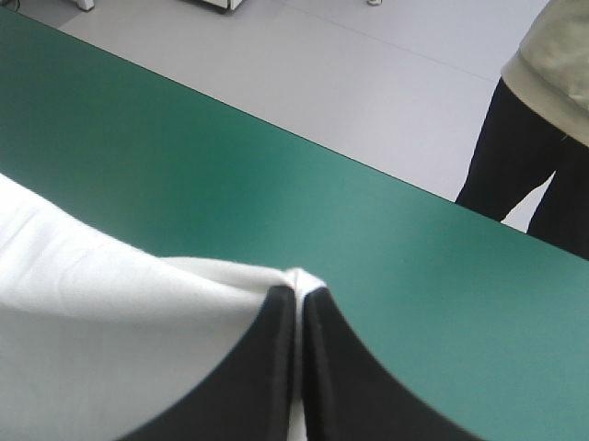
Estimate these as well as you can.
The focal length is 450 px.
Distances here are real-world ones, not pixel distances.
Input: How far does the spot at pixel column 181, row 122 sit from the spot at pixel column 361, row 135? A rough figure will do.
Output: Approximately 1131 mm
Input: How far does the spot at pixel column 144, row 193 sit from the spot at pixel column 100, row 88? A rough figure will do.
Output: Approximately 237 mm
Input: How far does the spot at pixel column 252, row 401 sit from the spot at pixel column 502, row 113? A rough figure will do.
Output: Approximately 935 mm
